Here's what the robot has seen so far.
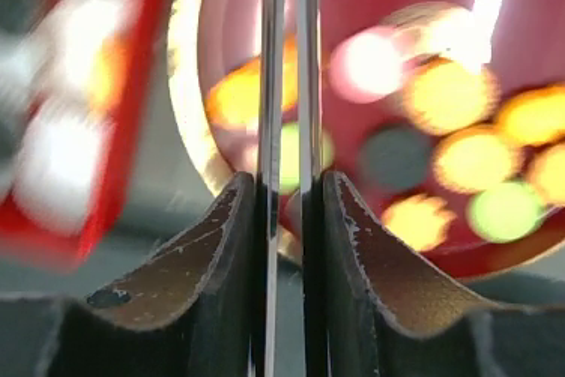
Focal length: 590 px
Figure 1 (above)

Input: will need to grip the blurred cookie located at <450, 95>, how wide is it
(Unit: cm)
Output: 5.9
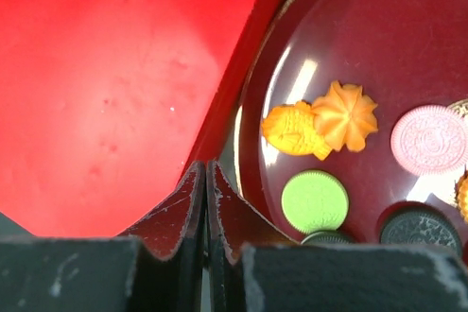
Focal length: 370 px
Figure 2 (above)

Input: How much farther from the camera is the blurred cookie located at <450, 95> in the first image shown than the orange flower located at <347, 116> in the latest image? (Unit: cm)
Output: 13.9
